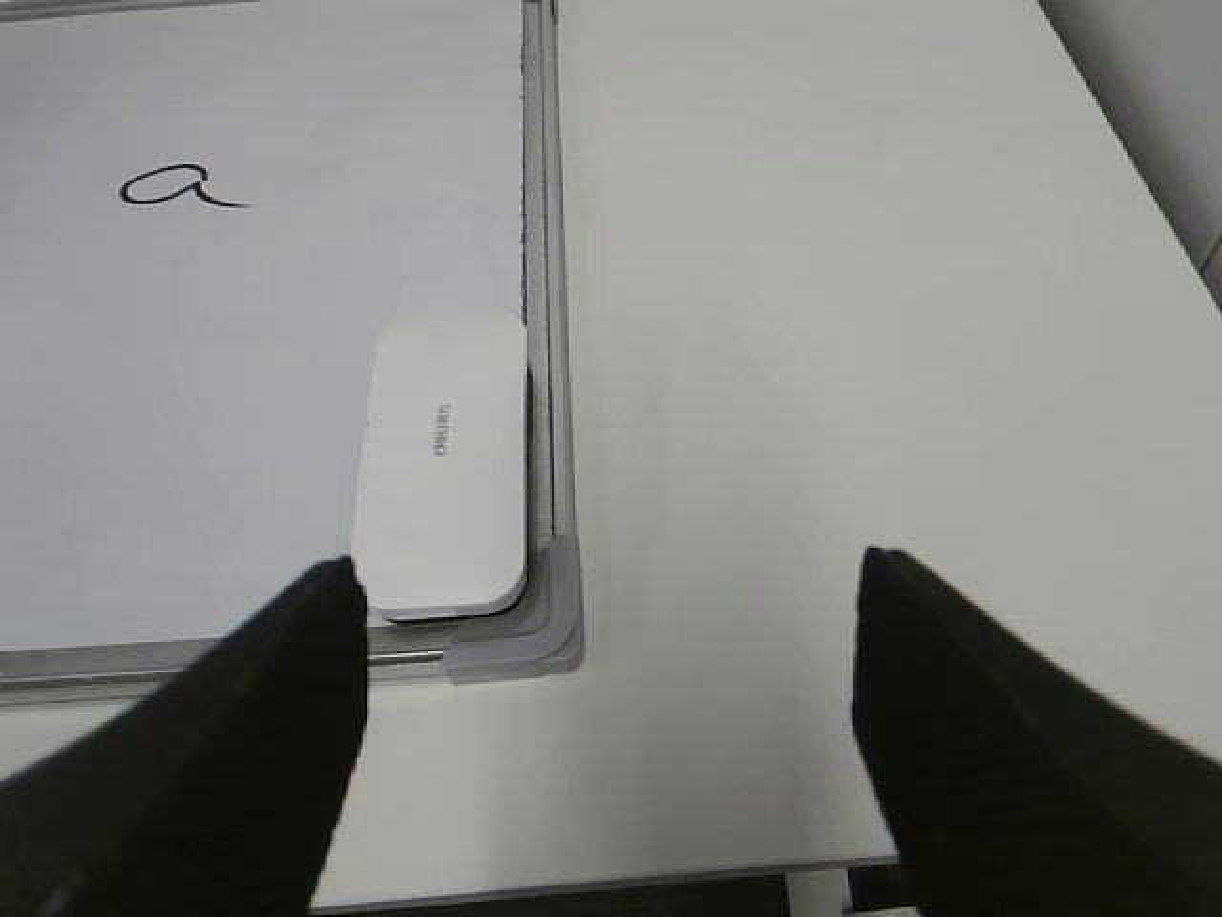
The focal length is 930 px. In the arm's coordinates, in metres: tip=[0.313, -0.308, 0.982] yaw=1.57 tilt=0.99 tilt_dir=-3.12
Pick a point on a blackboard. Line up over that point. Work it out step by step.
Blackboard: pixel (548, 287)
Going straight down, the gripper lands at: (615, 857)
Error right in the picture ≈ -0.026 m
Error up in the picture ≈ 0.242 m
Picture right, in the arm's axes = (cos(yaw), sin(yaw)) = (cos(1.57), sin(1.57)) = (0.001, 1.000)
Picture up, in the arm's axes = (-sin(yaw), cos(yaw)) = (-1.000, 0.001)
Move = error right × picture right + error up × picture up = -0.026 × (0.001, 1.000) + 0.242 × (-1.000, 0.001) = (-0.242, -0.026) m
Target = tip + move = (0.313, -0.308) + (-0.242, -0.026) = (0.071, -0.334) m
Distance to move = √((-0.242)² + (-0.026)²) = 0.243 m
Lined up before moving (within 0.02 m)? 0.243 ≥ 0.02, so no
